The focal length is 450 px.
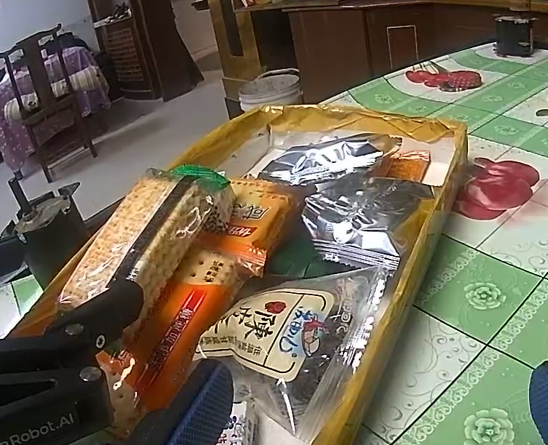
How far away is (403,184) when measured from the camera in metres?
0.253

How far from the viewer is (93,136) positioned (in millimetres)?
3307

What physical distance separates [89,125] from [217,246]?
3496 millimetres

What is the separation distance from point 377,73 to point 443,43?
0.262 m

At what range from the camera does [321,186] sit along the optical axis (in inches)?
10.03

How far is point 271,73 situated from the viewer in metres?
2.134

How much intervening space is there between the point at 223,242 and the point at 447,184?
129 millimetres

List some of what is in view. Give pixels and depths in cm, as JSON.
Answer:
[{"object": "yellow tray", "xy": [426, 238], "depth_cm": 20.4}, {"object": "long cracker pack", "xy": [142, 238], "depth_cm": 20.8}, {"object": "cream label", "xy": [273, 326], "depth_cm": 17.5}, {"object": "black box", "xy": [514, 35], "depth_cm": 53.6}]

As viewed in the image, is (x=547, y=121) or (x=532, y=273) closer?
(x=532, y=273)

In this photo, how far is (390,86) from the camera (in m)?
0.482

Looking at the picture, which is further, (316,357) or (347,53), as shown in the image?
(347,53)

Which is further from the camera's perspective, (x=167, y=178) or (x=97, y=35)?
(x=97, y=35)

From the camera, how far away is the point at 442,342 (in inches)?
7.66

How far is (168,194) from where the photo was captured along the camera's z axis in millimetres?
225

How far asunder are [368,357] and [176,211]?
11.4 cm

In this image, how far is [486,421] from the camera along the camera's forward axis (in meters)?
0.153

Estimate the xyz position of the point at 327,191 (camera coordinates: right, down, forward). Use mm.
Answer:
(29, -17, 249)

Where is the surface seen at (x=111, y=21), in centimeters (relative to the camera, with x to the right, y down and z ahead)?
(-164.2, -188.7, 380.1)
